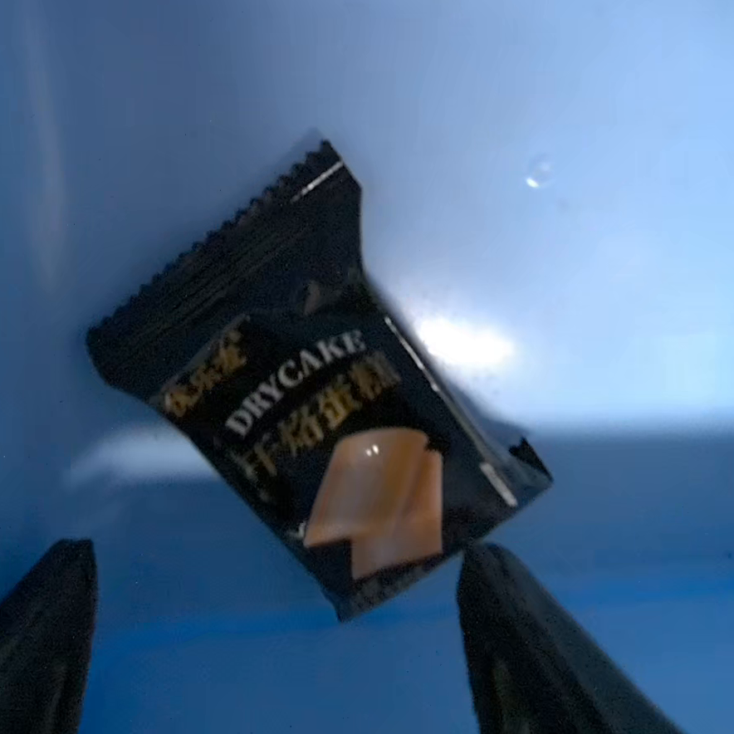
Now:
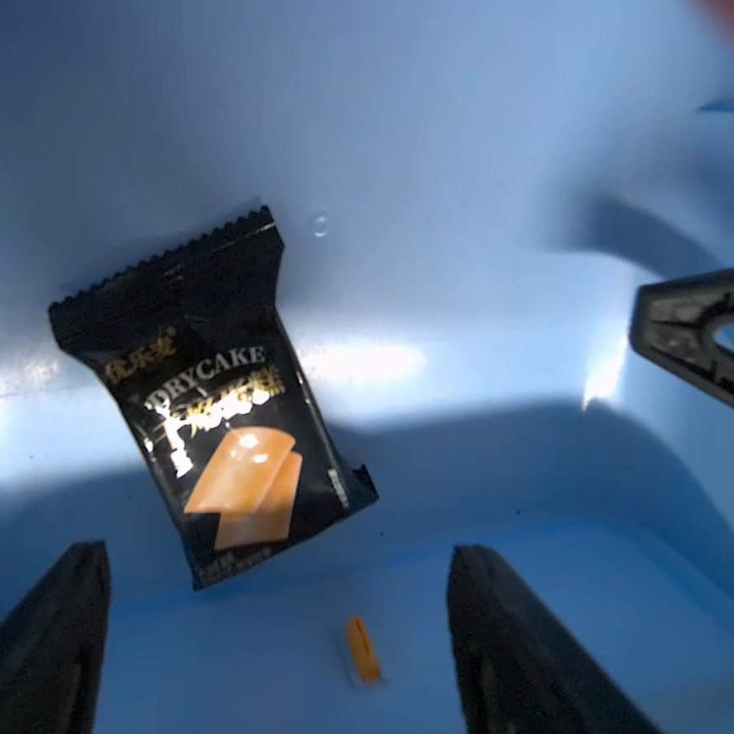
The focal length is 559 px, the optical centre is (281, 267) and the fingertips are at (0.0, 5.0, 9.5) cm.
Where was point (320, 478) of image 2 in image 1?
[472, 477]
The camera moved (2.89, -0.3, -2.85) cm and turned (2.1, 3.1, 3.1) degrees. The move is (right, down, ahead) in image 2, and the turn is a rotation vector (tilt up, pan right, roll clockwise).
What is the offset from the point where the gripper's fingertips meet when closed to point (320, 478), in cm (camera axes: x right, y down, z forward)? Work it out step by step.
In image 1: (472, 477)
Lens distortion: small
Corrected for the turn = (472, 477) rotated by (-2.1, -3.1, -3.1) degrees = (453, 487)
Disparity in x = 453 - 320 = 133 px
Pixels from centre = 453 - 281 = 172 px
Depth = (focal length * move right - pixels from centre * move ahead) / disparity = (559 * 2.89 - 172 * (-2.85)) / 133 = (1615.51 - (-490.2)) / 133 = 2105.71 / 133 = 15.8 cm
Right of the camera ~ 1.1 cm
Down from the camera ~ 5.6 cm
Offset = (right, down, depth) - fingertips = (1.1, 5.6, 15.8) - (0.0, 5.0, 9.5) = (1.1, 0.6, 6.3) cm
Would closing now pinch that exact spot? no
